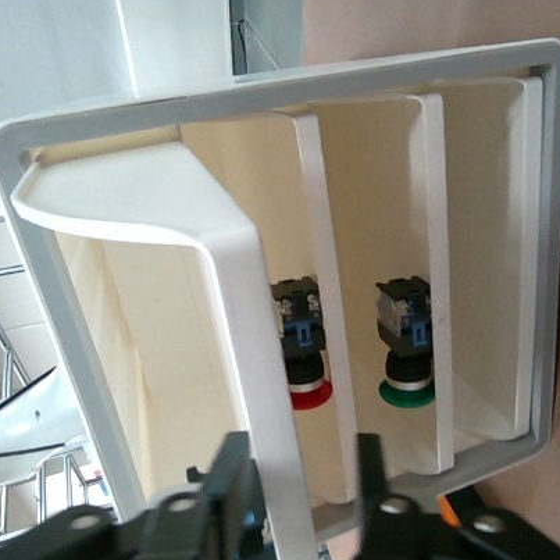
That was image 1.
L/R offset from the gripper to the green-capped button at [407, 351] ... 2.2 inches to the right
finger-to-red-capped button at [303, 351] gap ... 6.3 inches
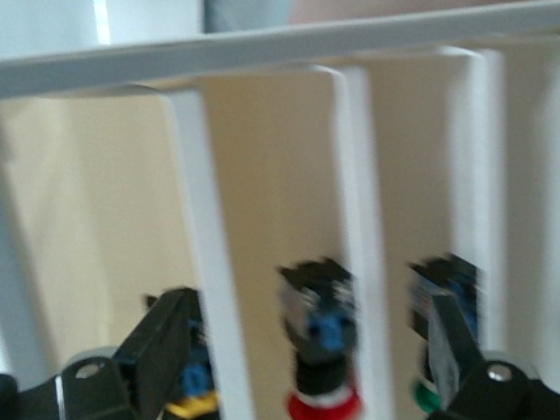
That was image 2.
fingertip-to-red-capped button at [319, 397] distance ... 4.2 inches
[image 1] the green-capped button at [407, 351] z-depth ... 13.0 inches
